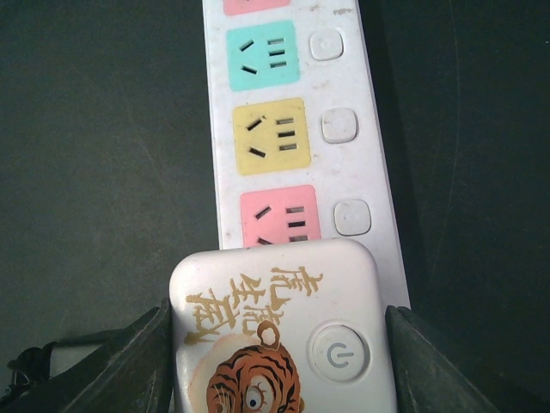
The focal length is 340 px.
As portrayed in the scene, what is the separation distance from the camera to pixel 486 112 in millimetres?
175

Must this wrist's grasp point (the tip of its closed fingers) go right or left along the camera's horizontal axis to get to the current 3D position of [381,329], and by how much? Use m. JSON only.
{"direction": "right", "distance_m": 0.025}

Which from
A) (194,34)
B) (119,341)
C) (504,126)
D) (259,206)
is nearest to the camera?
(119,341)

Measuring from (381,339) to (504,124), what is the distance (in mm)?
150

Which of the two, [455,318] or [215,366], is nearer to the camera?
[215,366]

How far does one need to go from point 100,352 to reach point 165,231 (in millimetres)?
122

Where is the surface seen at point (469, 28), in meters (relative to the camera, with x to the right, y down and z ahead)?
(0.109, -0.099, 0.184)

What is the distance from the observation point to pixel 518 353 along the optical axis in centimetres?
15.4

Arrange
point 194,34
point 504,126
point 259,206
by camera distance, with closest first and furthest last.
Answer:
point 259,206, point 504,126, point 194,34

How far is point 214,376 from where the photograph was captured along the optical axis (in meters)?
0.083

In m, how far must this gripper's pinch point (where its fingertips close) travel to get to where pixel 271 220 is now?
0.059

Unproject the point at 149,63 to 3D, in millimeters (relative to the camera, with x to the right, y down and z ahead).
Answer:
(-74, -88, 203)

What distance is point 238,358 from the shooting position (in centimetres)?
8.4

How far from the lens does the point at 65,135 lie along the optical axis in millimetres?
201

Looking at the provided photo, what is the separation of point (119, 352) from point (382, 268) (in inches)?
4.19

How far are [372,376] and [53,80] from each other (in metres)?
0.239

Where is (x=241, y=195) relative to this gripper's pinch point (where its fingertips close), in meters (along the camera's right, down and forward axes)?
(-0.016, -0.039, 0.056)

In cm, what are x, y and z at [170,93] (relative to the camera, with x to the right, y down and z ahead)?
(-6.0, -6.7, 19.8)

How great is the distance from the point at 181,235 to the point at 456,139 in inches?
6.06

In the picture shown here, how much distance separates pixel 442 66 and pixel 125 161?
18.5 centimetres

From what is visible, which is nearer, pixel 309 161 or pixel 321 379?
pixel 321 379

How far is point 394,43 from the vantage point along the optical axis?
18.7 cm

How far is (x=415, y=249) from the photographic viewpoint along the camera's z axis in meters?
0.167

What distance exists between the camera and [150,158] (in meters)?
0.192

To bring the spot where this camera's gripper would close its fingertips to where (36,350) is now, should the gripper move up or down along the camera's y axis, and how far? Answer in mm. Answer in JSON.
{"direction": "down", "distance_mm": 43}

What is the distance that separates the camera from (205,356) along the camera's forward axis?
0.084m
